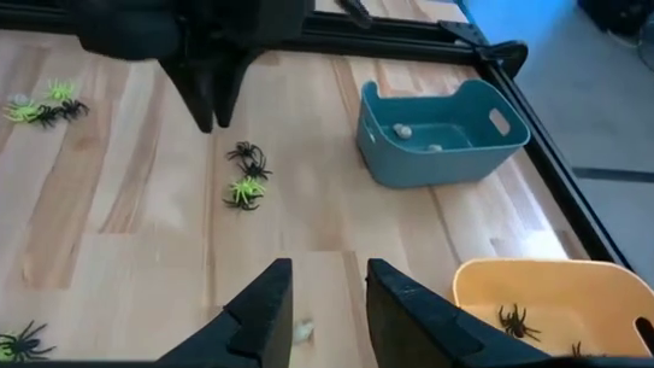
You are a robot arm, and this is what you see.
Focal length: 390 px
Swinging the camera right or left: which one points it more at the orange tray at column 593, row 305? right
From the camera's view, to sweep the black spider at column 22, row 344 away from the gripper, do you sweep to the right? no
